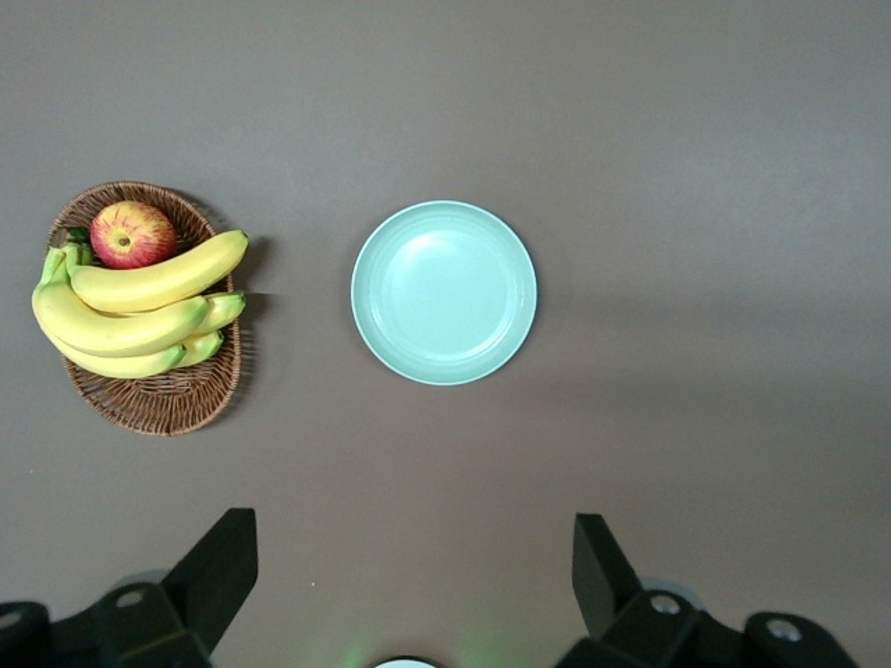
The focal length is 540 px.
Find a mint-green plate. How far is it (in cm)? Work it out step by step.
Pixel: (443, 292)
Edge pixels: (350, 292), (538, 292)
Size in the image = 538 − 350 = 188 px
Real size ≈ 20.1 cm
Depth = focal length × real size / size in the image = 540 × 20.1 / 188 = 57.7 cm
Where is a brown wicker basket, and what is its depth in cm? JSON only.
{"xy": [167, 404], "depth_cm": 62.3}
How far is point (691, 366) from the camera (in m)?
0.609
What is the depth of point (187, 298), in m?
0.536
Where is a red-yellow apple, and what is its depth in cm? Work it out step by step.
Pixel: (132, 233)
Edge pixels: (124, 202), (141, 267)
Size in the image = √((141 − 124)² + (267 − 202)²) = 67 px
Real size ≈ 6.4 cm
Depth = focal length × real size / size in the image = 540 × 6.4 / 67 = 51.6 cm
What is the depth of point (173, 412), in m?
0.619
